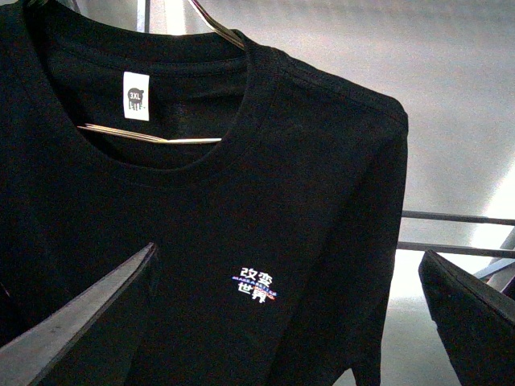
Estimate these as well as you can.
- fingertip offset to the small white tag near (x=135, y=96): 9.8 centimeters to the left / 1.5 centimeters up / 15.8 centimeters forward
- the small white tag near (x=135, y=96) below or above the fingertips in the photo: above
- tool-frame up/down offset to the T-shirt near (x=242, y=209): 7.5 centimeters down
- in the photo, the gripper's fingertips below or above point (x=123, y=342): above
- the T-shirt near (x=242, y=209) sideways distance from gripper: 2.2 centimeters to the left
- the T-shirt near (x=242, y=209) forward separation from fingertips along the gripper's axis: 14.7 centimeters
